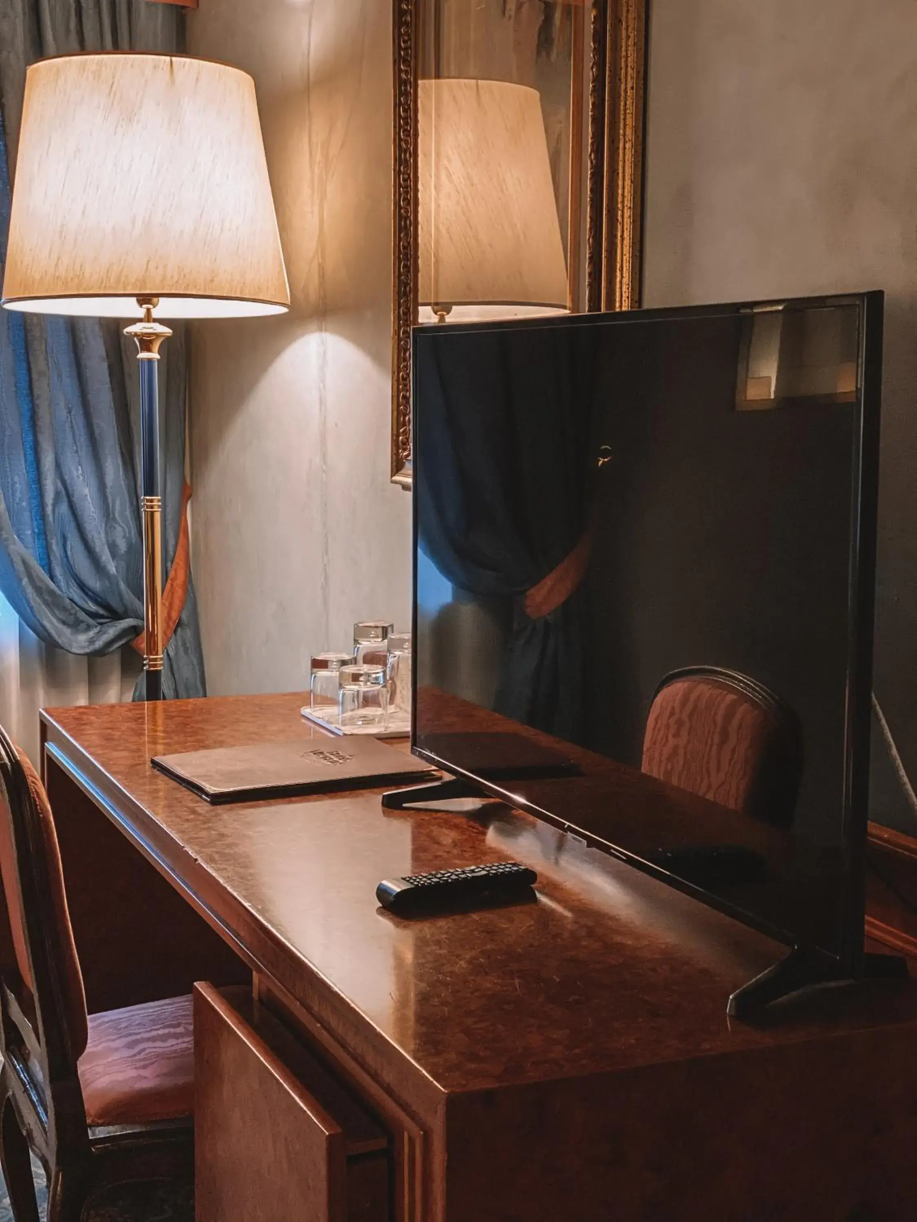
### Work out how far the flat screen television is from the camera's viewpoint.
1.85 m.

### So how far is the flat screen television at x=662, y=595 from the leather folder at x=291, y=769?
0.62 m.

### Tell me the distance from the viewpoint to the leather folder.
2.33 m.

